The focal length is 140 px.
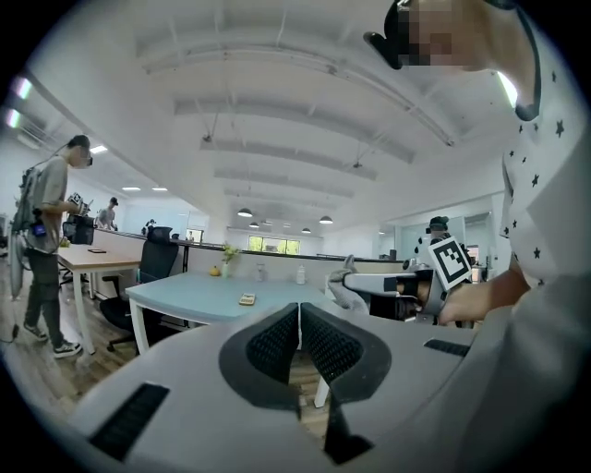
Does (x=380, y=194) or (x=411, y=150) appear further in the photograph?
(x=380, y=194)

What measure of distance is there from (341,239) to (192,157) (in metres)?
5.728

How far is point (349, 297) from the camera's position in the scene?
0.180 meters

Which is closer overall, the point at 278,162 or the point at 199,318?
the point at 199,318

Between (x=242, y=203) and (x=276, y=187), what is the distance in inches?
78.00

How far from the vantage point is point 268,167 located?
162.94 inches

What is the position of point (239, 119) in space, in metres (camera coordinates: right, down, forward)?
(-1.160, -2.398, 2.271)

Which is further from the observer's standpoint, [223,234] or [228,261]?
[223,234]

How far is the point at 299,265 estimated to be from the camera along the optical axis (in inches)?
54.11

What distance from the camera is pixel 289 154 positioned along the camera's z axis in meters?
3.459

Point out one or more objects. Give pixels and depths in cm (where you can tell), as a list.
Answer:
- cloth (339, 277): 20.5 cm
- calculator (247, 300): 67.1 cm
- person (42, 248)

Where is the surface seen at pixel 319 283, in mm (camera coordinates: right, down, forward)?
(250, 496, 1390)

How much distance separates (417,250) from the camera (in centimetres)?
390.4

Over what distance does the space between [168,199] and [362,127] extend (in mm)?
6203

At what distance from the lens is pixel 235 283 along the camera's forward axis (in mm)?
1009

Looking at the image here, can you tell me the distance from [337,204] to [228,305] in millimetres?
6003

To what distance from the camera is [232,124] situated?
2276 mm

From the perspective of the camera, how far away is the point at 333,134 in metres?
2.613
